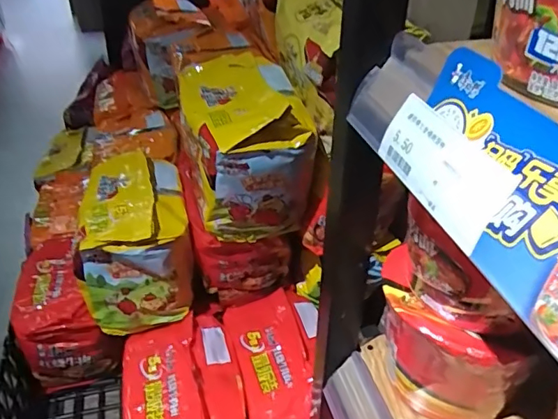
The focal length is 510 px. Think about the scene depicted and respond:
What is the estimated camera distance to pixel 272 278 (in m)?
0.697

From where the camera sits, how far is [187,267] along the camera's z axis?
65.8 cm

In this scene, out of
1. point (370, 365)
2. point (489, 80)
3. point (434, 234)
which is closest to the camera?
point (489, 80)

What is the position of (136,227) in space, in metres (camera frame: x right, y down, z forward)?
(-0.170, 0.021, 0.607)

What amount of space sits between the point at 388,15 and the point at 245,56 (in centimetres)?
38.2

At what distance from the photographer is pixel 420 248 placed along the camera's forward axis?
13.66 inches

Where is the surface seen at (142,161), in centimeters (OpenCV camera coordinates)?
(-19.5, -6.8, 73.0)

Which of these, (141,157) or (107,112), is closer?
(141,157)

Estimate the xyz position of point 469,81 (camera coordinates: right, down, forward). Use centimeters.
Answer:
(8.6, -5.8, 23.2)

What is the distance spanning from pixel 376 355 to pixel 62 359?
45.6cm

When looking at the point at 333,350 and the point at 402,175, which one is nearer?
the point at 402,175

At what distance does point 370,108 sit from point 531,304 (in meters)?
0.155

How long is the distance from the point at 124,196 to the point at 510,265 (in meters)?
0.562

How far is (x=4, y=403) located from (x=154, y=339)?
0.190m

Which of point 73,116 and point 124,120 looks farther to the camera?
point 73,116

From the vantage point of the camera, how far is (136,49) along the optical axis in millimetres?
995

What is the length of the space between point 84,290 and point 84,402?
0.669ft

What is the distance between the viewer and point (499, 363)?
1.124ft

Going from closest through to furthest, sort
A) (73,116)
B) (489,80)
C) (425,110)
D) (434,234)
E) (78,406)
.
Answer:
(489,80), (425,110), (434,234), (78,406), (73,116)

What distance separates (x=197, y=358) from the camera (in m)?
0.622

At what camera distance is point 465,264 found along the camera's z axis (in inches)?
12.58

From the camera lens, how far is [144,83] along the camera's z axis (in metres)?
0.947

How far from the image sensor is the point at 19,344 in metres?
0.677
